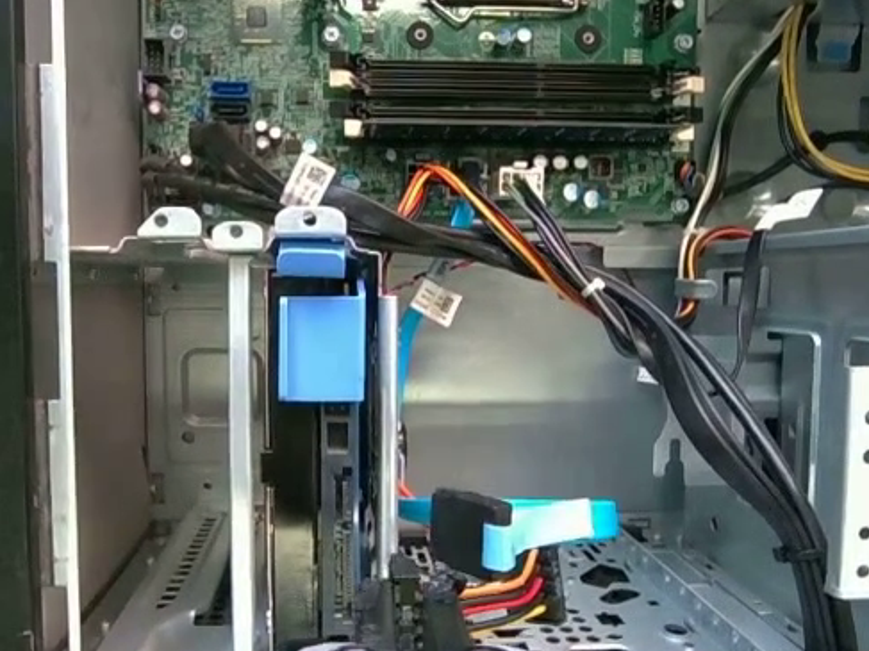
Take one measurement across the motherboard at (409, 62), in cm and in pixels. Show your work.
Real size: about 24.3 cm
Edges: (143, 62), (695, 62)
Size in the image = 695 - 143 = 552 px
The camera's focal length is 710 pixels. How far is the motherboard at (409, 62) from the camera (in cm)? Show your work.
Depth = focal length * real size / size in the image = 710 * 24.3 / 552 = 31.3 cm
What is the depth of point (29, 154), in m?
0.155
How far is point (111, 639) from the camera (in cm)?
20.5
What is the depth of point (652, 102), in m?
0.308
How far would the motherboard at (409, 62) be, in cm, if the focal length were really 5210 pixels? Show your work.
Depth = focal length * real size / size in the image = 5210 * 24.3 / 552 = 229.4 cm
